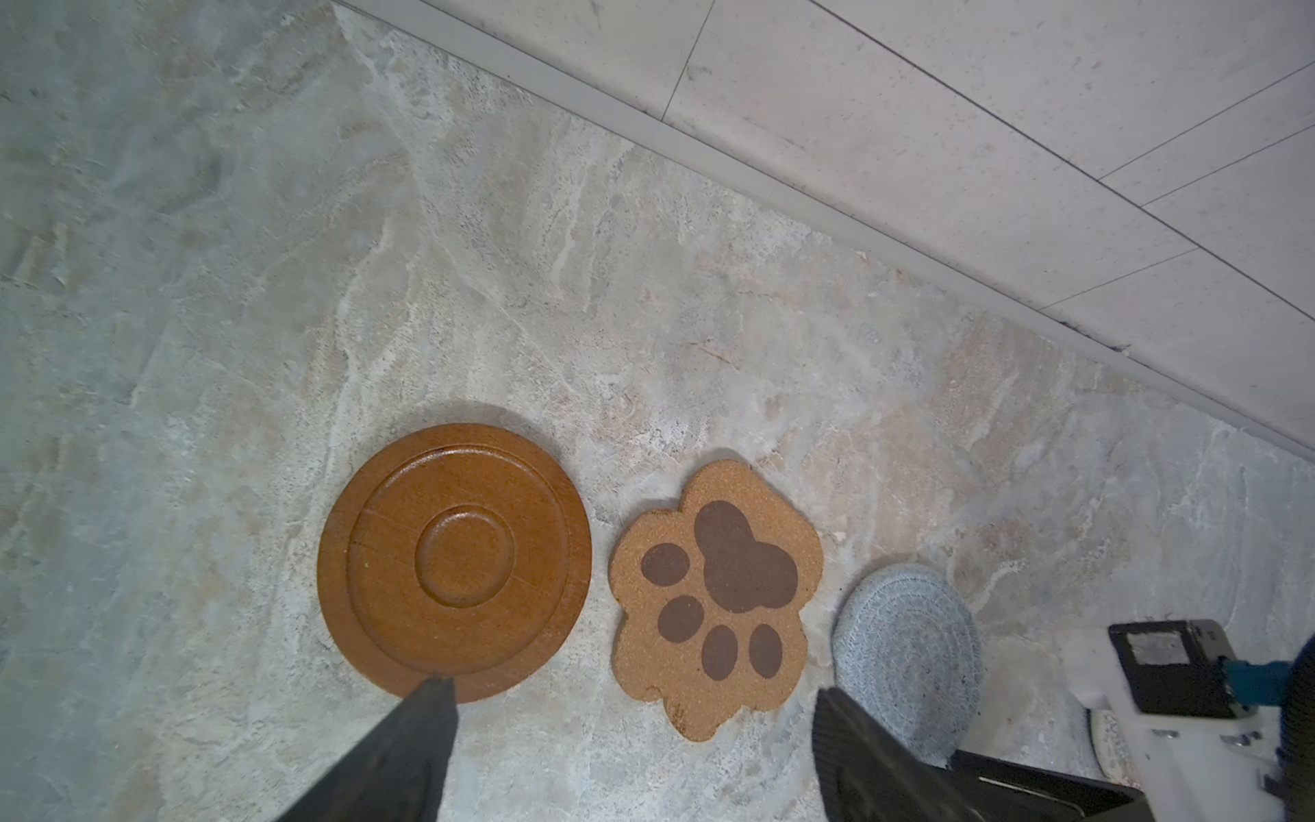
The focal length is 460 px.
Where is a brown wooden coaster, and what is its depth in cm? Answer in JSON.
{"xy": [454, 543], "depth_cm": 19.9}
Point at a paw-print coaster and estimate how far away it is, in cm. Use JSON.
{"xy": [719, 563], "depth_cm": 23.7}
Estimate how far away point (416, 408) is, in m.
0.21
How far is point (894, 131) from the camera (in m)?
0.26
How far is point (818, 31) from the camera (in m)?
0.22
